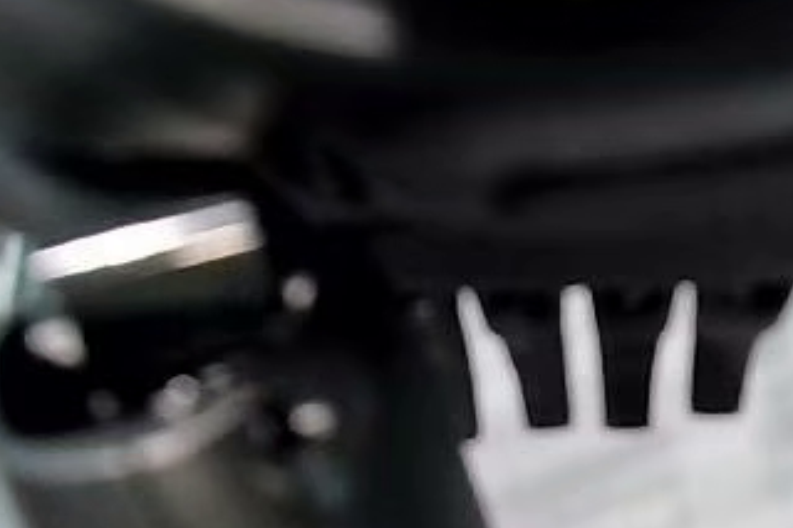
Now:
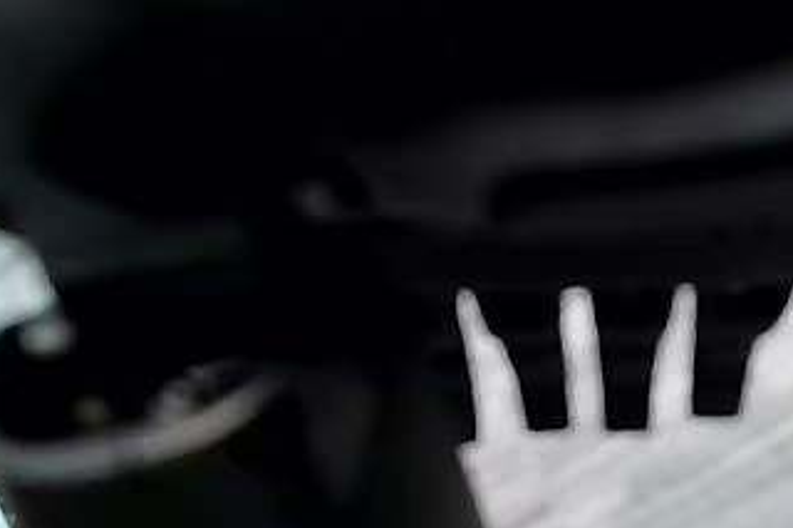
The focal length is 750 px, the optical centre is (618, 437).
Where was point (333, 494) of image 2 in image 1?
on the gripper
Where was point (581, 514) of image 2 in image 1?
[702, 441]
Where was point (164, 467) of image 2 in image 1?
on the gripper
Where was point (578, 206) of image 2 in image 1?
on the gripper
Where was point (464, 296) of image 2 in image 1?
on the gripper
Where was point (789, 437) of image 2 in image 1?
out of view
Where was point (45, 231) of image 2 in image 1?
on the gripper
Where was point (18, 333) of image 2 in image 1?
on the gripper
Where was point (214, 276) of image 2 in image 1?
on the gripper
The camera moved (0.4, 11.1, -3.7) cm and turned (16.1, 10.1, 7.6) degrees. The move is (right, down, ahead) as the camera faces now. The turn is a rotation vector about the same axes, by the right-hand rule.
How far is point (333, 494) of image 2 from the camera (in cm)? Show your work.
Match in image 1: it moves with the camera, so can't triangulate
Depth ≈ 7.2 cm
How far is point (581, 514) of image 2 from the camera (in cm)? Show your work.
Match in image 1: (702, 441)
Lens distortion: small
Without the rotation = (702, 441) rotated by (-16.1, -10.1, -7.6) degrees = (584, 654)
Disparity in y = 654 - 514 = 140 px
Pixels from centre = 654 - 437 = 217 px
Depth = (focal length × move down - pixels from centre × move ahead) / disparity = (750 × 11.1 - 217 × (-3.7)) / 140 = (8325 - (-802.9)) / 140 = 9127.9 / 140 = 65.2 cm
